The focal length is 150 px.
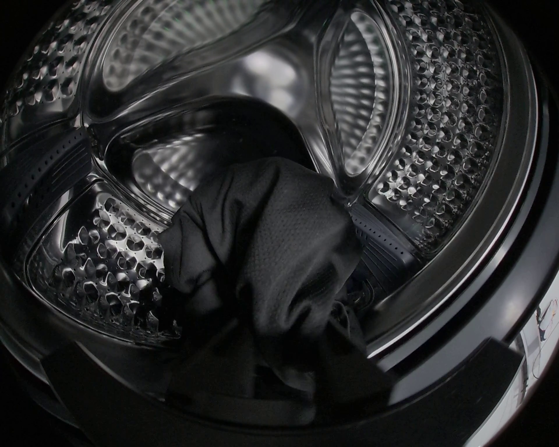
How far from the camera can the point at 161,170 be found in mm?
169

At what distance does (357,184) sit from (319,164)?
109 mm

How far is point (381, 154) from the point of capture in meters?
0.24

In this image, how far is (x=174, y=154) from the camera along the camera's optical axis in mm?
159

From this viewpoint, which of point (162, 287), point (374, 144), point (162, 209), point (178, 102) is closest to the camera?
point (178, 102)

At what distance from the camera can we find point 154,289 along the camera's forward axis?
0.441ft

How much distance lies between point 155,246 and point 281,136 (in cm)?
21.7

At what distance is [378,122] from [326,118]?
0.17 meters

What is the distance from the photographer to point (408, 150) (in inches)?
7.42

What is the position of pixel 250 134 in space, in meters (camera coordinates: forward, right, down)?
(0.160, -0.033, -0.103)

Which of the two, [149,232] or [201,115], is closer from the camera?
[201,115]

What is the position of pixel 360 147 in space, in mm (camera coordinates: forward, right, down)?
(267, 166, -155)

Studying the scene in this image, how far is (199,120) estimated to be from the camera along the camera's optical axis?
0.14 metres

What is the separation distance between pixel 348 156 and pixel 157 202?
0.34 meters

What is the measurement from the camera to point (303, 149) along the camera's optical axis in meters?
0.18

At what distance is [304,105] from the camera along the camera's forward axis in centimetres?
14.7

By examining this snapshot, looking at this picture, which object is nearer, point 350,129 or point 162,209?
point 162,209
